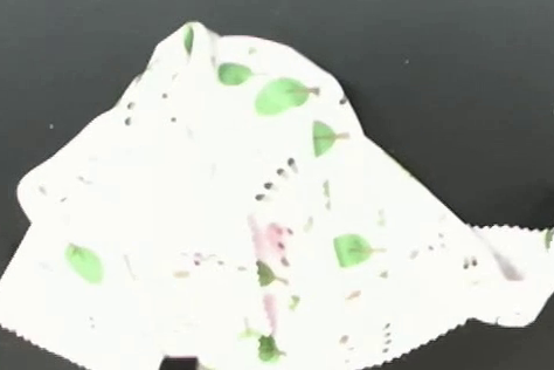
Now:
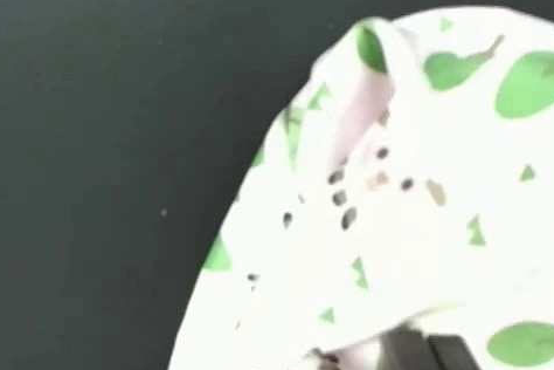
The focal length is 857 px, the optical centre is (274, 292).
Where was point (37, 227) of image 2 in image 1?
out of view
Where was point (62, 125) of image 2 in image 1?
out of view
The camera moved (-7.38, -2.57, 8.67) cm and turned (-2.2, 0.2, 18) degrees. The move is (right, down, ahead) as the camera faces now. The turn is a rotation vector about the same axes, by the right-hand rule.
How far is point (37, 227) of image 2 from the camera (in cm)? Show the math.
Same point in image 1: out of view, so can't triangulate
Estimated depth ≈ 23.4 cm
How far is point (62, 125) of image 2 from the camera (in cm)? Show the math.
Same point in image 1: out of view, so can't triangulate
Estimated depth ≈ 22.1 cm
